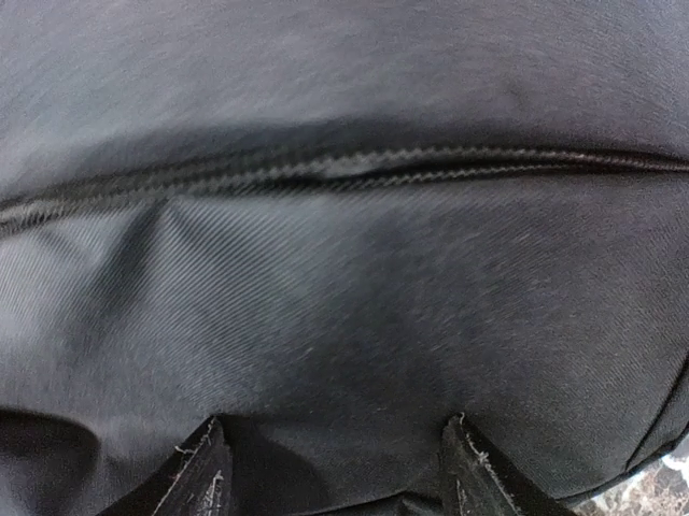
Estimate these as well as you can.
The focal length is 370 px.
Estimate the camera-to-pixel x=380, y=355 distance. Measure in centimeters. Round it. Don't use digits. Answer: nine centimetres
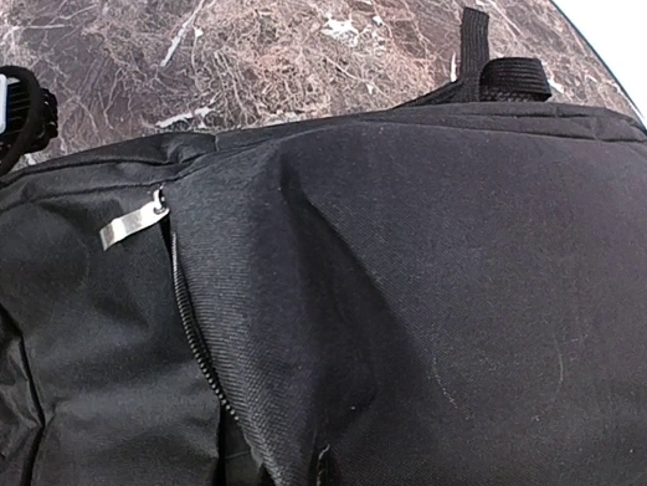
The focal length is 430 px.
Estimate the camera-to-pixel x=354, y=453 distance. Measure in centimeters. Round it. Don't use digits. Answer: fifteen centimetres
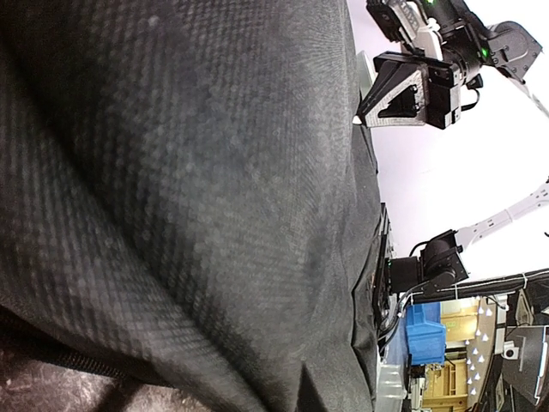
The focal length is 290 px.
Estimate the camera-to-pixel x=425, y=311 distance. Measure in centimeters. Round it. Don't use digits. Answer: seventy-one centimetres
